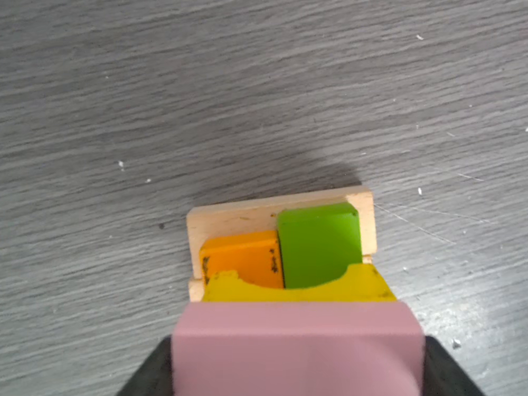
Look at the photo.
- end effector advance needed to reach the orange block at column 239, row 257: 37 millimetres.
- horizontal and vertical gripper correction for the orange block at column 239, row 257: Left 18 millimetres, then up 2 millimetres.
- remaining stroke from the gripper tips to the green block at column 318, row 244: 39 millimetres.
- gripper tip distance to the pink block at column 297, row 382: 15 millimetres.
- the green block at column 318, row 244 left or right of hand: Right.
